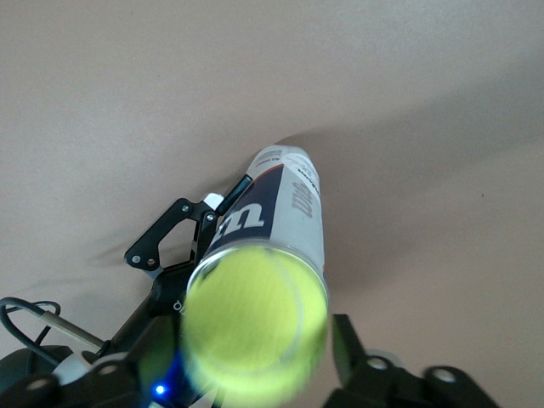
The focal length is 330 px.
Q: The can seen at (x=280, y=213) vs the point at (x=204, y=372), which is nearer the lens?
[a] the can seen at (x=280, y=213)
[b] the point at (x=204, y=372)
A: b
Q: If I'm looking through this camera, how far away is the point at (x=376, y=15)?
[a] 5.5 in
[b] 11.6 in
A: b
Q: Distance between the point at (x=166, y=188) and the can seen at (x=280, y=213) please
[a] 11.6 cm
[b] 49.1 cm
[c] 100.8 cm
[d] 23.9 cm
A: d
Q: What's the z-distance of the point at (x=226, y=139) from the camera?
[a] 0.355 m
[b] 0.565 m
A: a
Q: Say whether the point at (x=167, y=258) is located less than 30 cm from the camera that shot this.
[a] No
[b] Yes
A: a
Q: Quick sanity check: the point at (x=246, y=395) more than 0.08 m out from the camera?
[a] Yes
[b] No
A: a
